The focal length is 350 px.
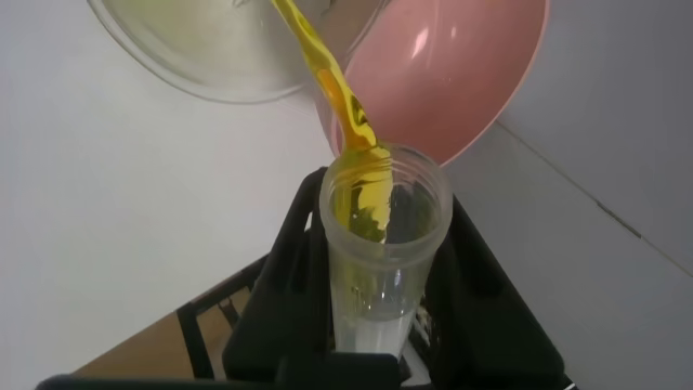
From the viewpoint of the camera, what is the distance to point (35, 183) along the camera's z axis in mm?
197

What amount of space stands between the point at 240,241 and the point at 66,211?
13.9cm

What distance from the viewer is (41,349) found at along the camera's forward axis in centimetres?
29.6

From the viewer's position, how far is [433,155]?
0.265 meters

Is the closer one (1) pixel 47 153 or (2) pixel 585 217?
(1) pixel 47 153

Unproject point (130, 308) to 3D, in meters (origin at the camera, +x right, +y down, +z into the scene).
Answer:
(-0.195, 0.100, 0.318)

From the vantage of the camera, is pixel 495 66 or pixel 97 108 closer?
pixel 97 108

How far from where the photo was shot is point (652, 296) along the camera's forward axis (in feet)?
1.071

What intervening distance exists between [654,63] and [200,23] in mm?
279

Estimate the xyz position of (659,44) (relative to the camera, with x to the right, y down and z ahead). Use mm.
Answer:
(196, -96, 216)

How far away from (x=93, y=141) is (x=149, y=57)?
5.9 cm

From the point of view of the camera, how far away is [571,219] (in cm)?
36.7

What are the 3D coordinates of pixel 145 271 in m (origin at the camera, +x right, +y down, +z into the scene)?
(-0.168, 0.061, 0.295)

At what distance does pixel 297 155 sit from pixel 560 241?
0.312 m

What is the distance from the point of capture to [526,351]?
0.065 metres

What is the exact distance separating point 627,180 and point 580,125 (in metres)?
0.059

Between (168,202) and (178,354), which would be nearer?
(168,202)

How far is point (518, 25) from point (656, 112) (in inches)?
4.69

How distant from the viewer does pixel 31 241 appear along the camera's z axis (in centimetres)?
22.1

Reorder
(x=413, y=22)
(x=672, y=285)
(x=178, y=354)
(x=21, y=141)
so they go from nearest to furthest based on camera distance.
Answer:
1. (x=21, y=141)
2. (x=413, y=22)
3. (x=672, y=285)
4. (x=178, y=354)

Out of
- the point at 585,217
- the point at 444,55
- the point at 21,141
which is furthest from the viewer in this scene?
the point at 585,217

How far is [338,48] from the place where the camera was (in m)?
0.172

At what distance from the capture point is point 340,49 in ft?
0.553
